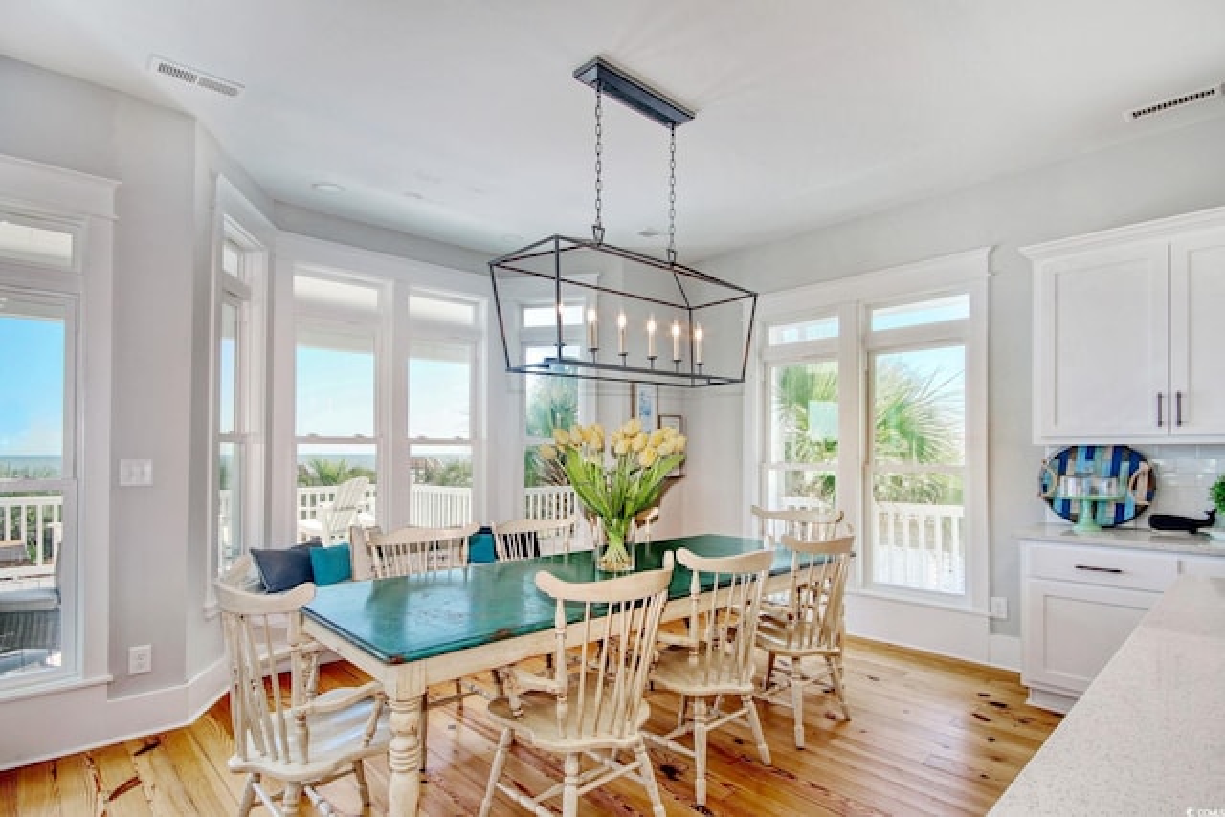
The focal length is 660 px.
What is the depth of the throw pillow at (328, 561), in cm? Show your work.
Opposite edges: (331, 545), (331, 585)
Actual size ≈ 23.4 cm
Apparent size = 585 - 545 = 40 px
Depth = focal length · actual size / apparent size = 660 · 23.4 / 40 = 386.1 cm
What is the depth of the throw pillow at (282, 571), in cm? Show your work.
Opposite edges: (255, 567), (313, 567)
Actual size ≈ 32.8 cm
Apparent size = 313 - 255 = 58 px
Depth = focal length · actual size / apparent size = 660 · 32.8 / 58 = 373.2 cm
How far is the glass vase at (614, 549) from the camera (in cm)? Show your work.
Opposite edges: (614, 517), (614, 574)
Actual size ≈ 25.4 cm
Apparent size = 574 - 517 = 57 px
Depth = focal length · actual size / apparent size = 660 · 25.4 / 57 = 294.1 cm
